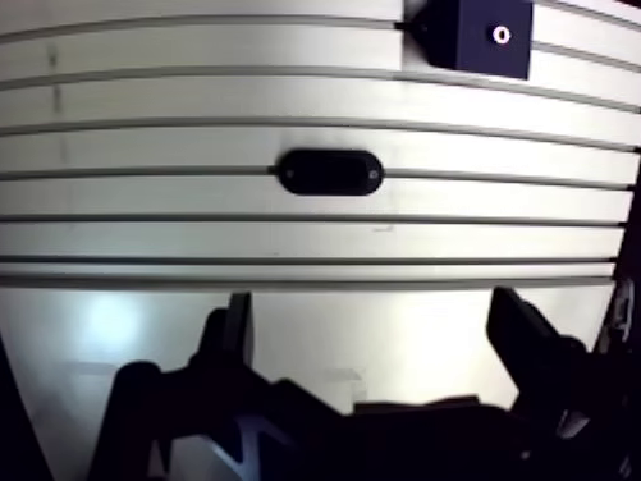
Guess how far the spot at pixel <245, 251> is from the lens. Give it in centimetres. 51.4
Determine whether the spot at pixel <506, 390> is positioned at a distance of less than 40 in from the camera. Yes.
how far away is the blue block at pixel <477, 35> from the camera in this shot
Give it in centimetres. 38.1
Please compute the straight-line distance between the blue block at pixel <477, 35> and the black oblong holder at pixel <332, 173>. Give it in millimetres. 192
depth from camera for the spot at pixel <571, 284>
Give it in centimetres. 57.2
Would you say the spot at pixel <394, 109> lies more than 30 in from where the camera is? No.
